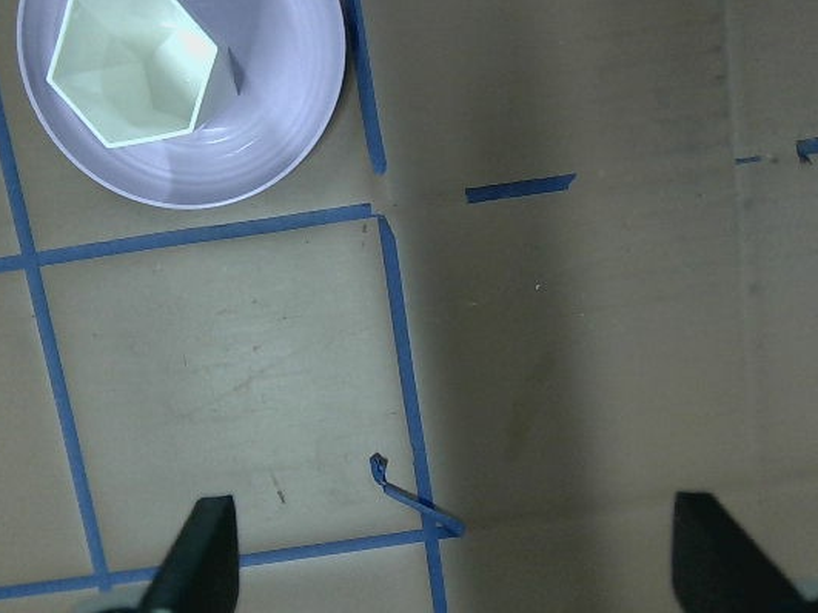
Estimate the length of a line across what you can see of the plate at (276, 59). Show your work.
Real size ~ 20.1 cm
Edges: (17, 41), (345, 41)
Apparent size = 345 - 17 = 328 px
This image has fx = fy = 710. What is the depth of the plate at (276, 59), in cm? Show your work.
Distance from the camera = focal length * real size / apparent size = 710 * 20.1 / 328 = 43.5 cm
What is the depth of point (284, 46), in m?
0.46
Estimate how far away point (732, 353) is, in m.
0.50
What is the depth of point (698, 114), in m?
0.47
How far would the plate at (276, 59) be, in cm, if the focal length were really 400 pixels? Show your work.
Distance from the camera = focal length * real size / apparent size = 400 * 20.1 / 328 = 24.5 cm
